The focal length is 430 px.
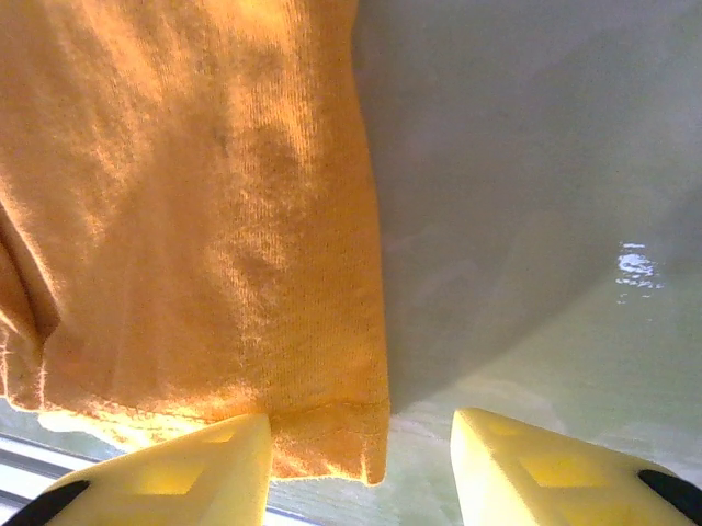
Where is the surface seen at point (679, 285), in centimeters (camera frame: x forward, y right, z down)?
(7.7, 6.0, 0.4)

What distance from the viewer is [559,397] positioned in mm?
93

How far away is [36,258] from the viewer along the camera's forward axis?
0.111 m

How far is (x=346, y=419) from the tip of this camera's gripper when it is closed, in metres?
0.008

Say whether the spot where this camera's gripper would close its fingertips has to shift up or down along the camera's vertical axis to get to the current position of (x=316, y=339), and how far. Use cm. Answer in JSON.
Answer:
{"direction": "up", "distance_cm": 2.0}

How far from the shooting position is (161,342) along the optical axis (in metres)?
0.106

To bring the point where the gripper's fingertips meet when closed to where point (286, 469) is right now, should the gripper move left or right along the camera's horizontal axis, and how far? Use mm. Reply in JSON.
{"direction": "left", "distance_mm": 18}

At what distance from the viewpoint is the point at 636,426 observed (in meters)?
0.091

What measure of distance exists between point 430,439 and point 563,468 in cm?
4.2

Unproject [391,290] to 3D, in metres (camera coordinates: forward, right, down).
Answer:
(0.095, 0.008, 0.006)

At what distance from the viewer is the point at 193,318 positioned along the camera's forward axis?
0.334ft

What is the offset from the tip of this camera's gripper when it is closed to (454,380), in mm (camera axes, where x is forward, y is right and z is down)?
(7, 22, -9)

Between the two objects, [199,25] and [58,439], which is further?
[58,439]

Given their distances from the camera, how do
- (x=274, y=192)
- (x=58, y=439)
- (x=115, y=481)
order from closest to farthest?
(x=115, y=481) < (x=274, y=192) < (x=58, y=439)

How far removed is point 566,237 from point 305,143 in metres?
0.052

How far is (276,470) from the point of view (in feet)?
0.349

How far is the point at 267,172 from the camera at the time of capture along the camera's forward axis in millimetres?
84

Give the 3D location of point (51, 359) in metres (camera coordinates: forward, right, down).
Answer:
(0.119, -0.086, 0.027)

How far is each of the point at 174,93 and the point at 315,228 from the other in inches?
1.56

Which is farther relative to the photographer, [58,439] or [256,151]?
[58,439]

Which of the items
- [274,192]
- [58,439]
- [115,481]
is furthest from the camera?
[58,439]

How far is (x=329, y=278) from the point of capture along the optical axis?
91 millimetres

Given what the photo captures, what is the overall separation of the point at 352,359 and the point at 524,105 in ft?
0.203

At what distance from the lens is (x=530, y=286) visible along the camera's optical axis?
0.280 feet

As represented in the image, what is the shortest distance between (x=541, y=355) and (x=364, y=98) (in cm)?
6.4

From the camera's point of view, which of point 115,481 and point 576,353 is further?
point 576,353

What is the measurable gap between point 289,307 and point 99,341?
0.061m
